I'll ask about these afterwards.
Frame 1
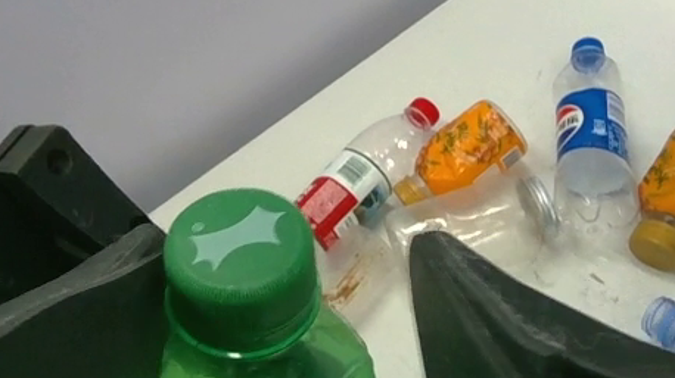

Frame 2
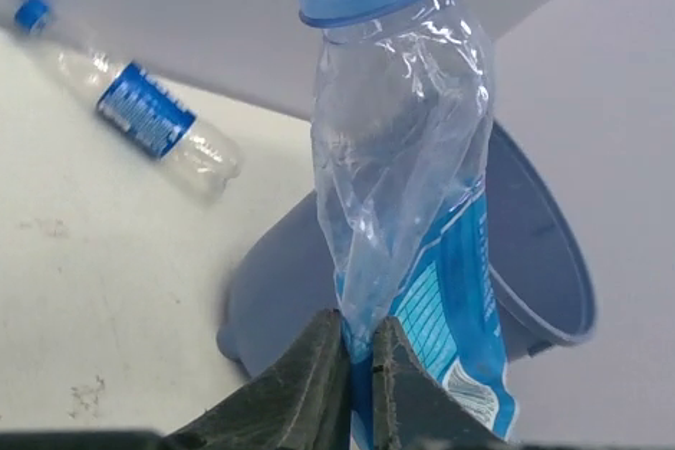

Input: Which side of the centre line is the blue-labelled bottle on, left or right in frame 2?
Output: Left
